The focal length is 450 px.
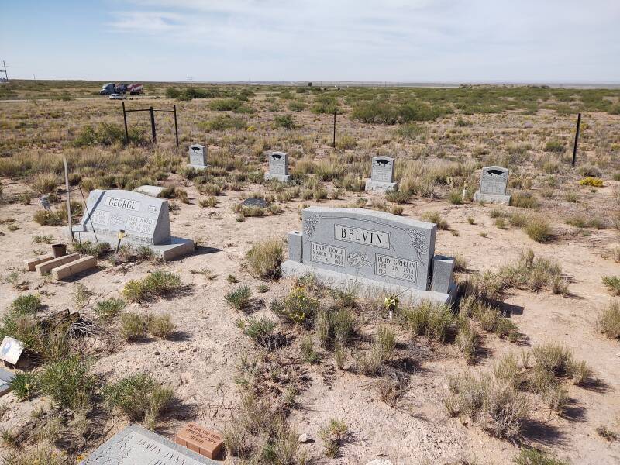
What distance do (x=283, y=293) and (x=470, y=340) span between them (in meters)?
3.03

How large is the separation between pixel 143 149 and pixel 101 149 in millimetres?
1955

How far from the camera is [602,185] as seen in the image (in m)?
15.2

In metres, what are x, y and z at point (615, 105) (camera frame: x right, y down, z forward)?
(29.45, -12.20, 42.94)

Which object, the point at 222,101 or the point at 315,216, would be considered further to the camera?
the point at 222,101

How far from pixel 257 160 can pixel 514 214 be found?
39.2ft

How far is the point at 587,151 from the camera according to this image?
72.3ft

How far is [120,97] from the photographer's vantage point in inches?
2517

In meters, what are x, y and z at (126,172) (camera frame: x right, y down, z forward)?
(-6.84, -2.24, 16.64)

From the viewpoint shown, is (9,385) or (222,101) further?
(222,101)

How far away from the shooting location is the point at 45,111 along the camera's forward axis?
137 ft

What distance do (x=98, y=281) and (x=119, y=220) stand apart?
181 centimetres

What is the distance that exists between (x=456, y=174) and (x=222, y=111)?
31.2 metres

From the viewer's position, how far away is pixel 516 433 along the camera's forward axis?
166 inches

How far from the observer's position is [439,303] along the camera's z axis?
6.47 meters

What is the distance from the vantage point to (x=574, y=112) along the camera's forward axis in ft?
134

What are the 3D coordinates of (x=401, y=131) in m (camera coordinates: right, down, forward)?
(5.88, -6.53, 28.77)

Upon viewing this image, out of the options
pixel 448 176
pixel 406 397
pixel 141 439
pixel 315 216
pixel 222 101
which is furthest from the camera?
pixel 222 101

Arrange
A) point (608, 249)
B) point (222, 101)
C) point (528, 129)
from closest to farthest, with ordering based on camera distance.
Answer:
point (608, 249) < point (528, 129) < point (222, 101)

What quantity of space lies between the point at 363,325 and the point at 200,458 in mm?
3095

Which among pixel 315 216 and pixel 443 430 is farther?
pixel 315 216

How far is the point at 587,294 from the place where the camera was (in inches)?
291

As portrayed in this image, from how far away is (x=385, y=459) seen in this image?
403 centimetres
